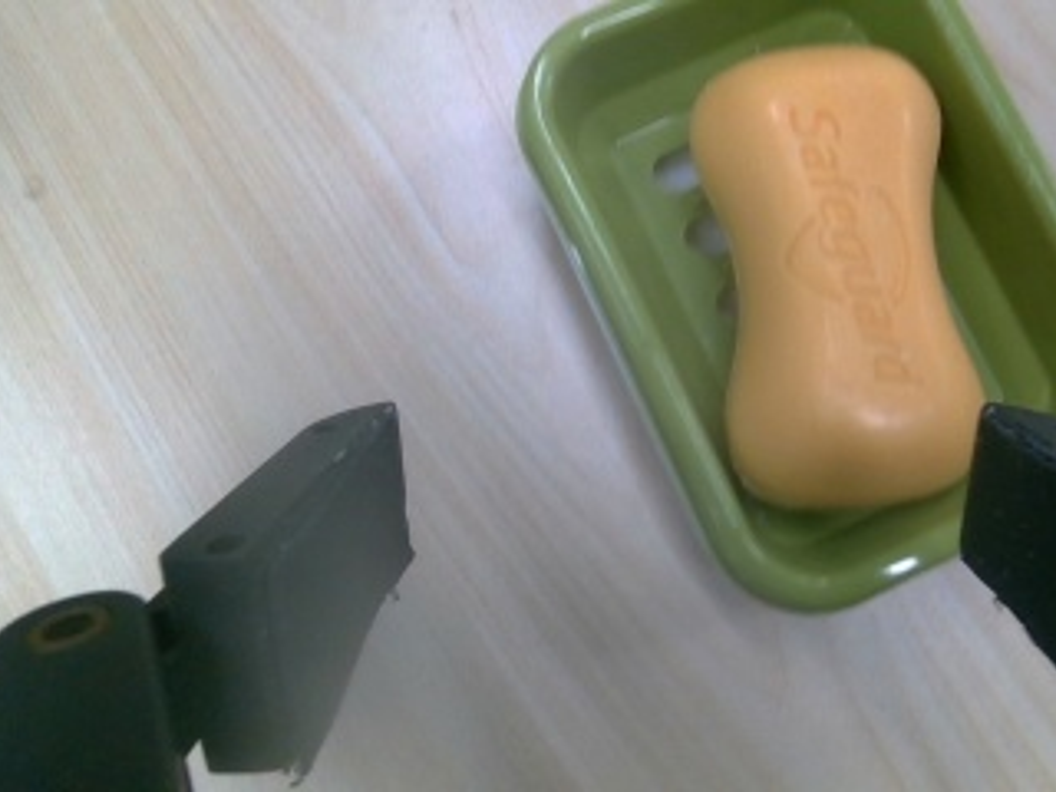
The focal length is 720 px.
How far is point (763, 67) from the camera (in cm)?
14.0
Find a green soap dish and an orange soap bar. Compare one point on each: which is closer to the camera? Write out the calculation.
Green soap dish: at (625, 64), depth: about 15.6 cm
Orange soap bar: at (853, 397), depth: about 12.9 cm
Compare the depths: 12.9 < 15.6
Closer: orange soap bar
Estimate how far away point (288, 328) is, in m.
0.176
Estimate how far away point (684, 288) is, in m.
0.166
